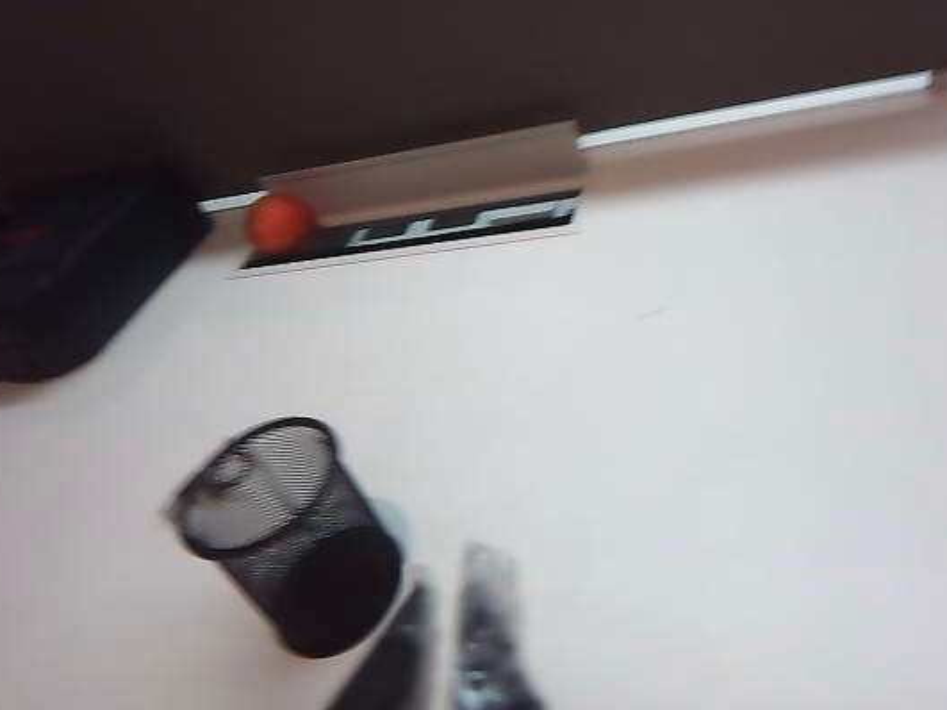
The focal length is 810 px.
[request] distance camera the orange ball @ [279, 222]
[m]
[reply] 0.84 m
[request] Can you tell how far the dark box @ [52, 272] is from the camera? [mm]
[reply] 774 mm
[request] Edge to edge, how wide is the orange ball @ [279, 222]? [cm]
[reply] 7 cm
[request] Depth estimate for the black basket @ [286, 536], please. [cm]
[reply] 40 cm
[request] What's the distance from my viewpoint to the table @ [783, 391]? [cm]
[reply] 49 cm
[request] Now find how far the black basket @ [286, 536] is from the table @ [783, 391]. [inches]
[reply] 12 in
